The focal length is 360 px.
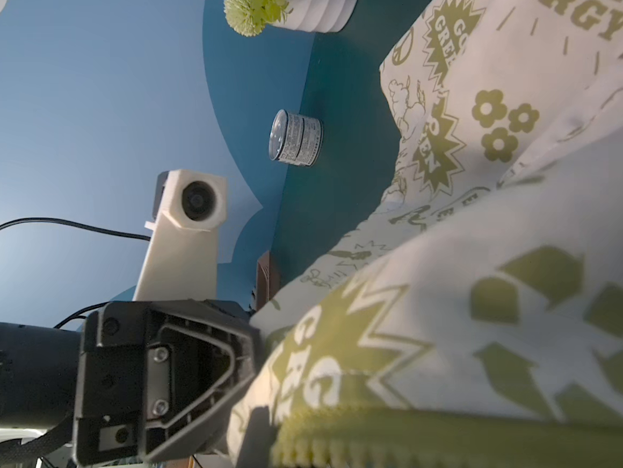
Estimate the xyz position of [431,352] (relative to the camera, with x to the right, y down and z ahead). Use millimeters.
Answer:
(21, 19, 67)

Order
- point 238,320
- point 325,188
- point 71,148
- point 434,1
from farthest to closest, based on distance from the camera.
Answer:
point 71,148, point 325,188, point 434,1, point 238,320

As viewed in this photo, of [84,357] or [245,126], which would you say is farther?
[245,126]

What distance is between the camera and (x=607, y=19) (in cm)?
17.8

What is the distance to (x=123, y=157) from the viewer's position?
25.25 inches

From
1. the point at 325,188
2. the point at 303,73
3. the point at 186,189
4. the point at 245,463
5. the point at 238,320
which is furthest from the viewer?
the point at 303,73

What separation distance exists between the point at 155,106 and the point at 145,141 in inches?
2.52

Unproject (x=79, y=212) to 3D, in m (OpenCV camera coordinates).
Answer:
(-0.441, -0.039, 0.635)

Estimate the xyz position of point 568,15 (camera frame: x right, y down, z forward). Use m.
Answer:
(0.126, -0.101, 0.191)

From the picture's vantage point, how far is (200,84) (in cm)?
66.2

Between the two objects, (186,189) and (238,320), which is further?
(186,189)

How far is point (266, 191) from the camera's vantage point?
2.482 ft

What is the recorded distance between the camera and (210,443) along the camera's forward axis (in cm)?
15.6

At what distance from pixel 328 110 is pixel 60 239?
541 mm

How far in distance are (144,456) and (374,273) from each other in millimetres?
128

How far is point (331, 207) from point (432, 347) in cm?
43.5

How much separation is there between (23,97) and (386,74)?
23.91 inches

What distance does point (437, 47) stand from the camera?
29.9 cm

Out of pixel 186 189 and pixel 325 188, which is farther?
pixel 325 188

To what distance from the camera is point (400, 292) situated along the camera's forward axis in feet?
0.25

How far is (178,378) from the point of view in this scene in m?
0.16

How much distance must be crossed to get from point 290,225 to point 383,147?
0.27 m

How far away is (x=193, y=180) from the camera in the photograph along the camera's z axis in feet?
0.63
